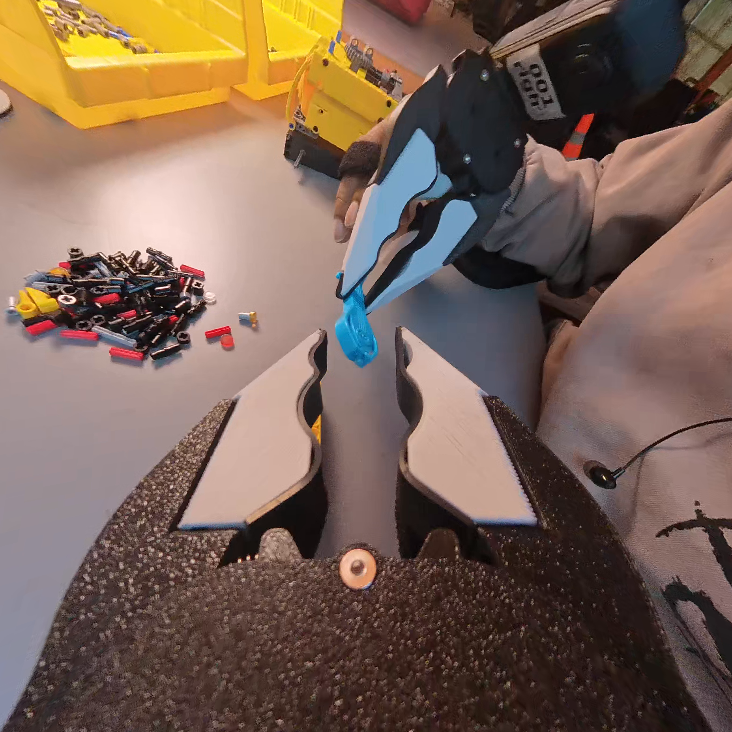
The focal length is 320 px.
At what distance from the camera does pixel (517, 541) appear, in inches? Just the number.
2.4
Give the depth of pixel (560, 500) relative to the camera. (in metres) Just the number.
0.067
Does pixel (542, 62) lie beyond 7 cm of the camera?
Yes
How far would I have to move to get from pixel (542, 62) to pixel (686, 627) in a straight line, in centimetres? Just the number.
30.4
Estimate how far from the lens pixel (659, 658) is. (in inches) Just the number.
1.8
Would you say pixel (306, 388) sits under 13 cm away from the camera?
Yes
